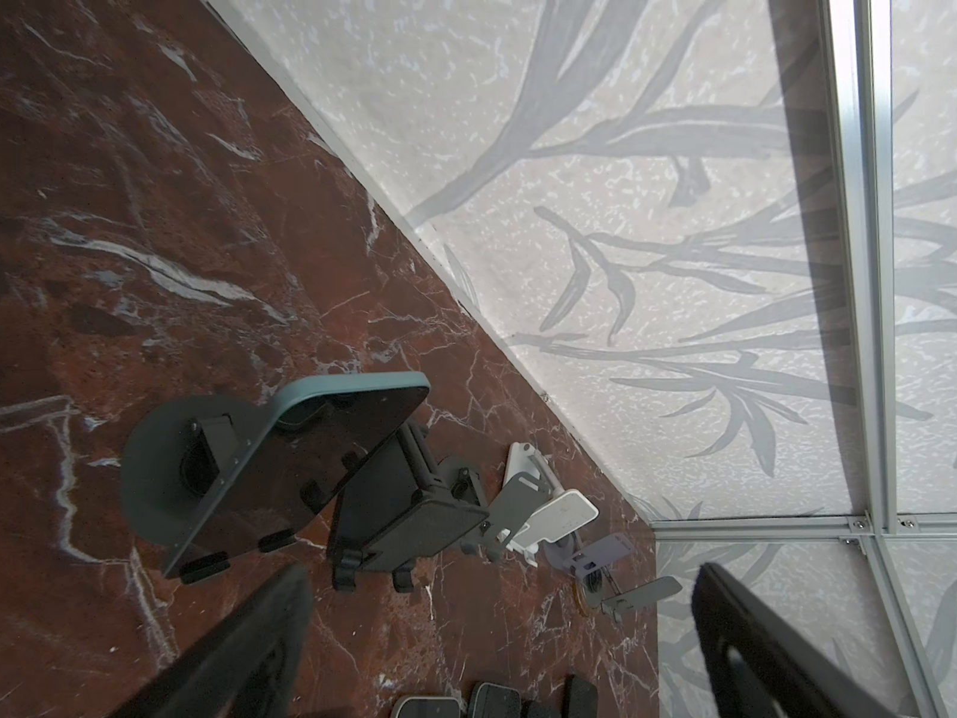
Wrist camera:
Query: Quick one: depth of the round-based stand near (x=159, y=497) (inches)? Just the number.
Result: 8.8
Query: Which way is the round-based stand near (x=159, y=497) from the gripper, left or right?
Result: left
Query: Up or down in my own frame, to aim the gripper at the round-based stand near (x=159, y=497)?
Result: down
